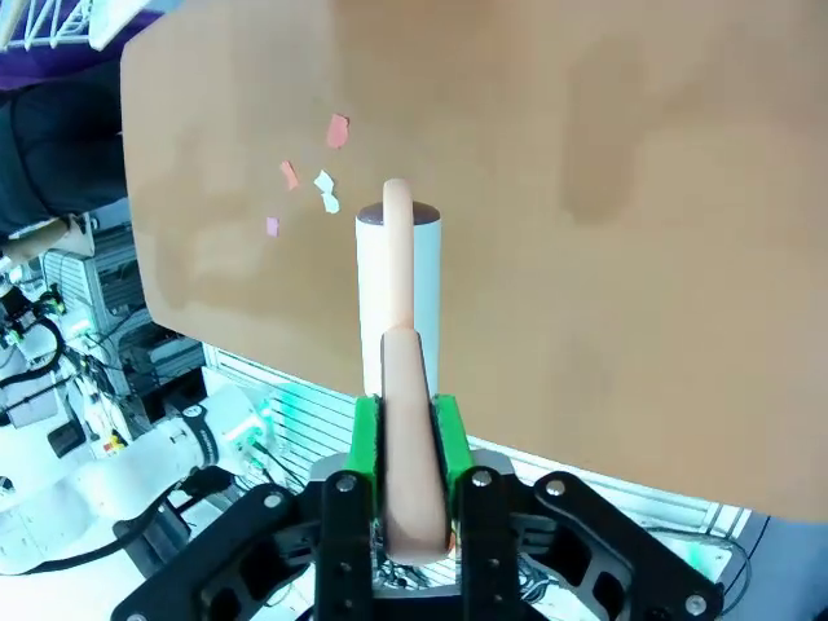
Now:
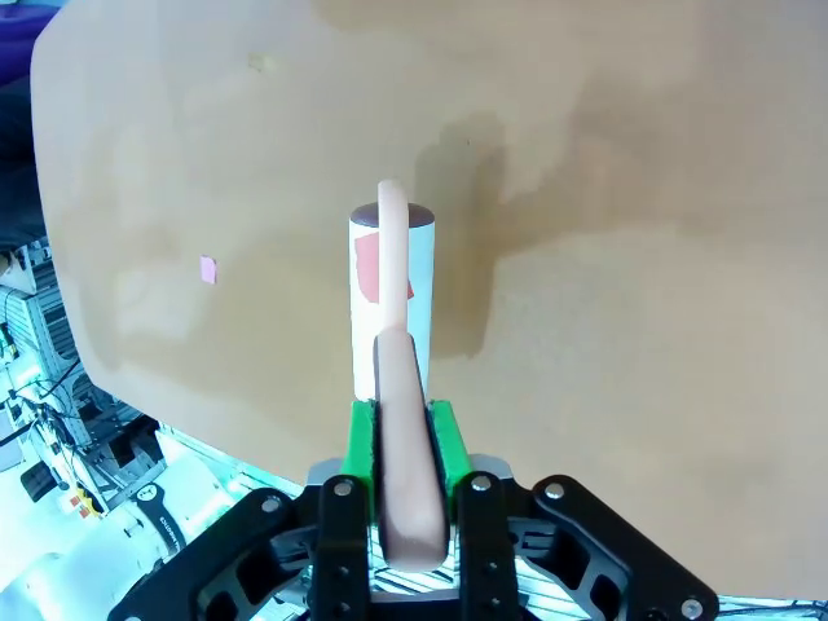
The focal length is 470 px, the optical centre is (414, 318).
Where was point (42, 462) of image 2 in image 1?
[71, 421]
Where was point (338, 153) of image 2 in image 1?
[363, 155]
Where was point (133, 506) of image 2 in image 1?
[180, 420]
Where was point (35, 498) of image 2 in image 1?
[60, 454]
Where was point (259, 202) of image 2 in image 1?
[311, 182]
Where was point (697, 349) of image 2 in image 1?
[565, 277]
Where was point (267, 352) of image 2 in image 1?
[308, 283]
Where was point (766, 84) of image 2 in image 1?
[604, 116]
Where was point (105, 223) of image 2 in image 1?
[189, 191]
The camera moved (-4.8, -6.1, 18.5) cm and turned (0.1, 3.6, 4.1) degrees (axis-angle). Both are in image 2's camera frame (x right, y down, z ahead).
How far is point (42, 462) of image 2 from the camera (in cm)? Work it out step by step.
Match in image 1: (71, 421)
Lens distortion: too large to triangulate
Estimated depth ≈ 283.5 cm
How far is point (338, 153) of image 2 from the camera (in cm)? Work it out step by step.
Match in image 1: (363, 155)
Lens distortion: too large to triangulate
Estimated depth ≈ 28.5 cm
